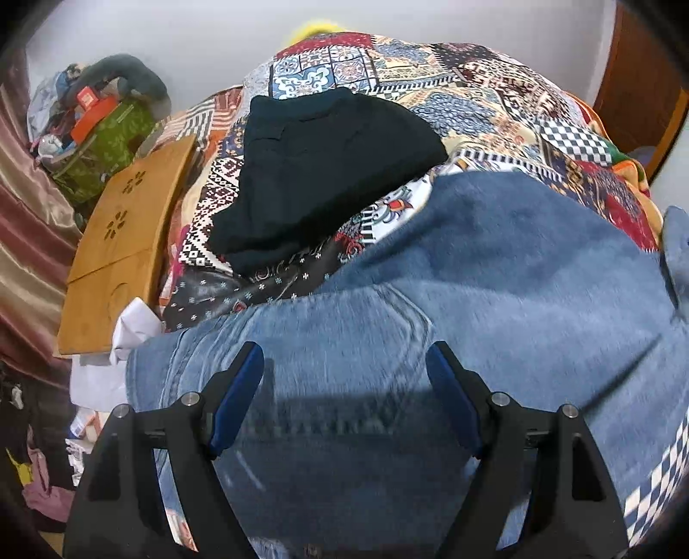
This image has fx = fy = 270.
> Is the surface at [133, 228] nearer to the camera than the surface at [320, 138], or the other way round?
surface at [320, 138]
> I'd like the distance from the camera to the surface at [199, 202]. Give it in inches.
12.4
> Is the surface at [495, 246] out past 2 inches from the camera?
yes
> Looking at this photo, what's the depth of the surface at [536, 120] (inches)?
12.2
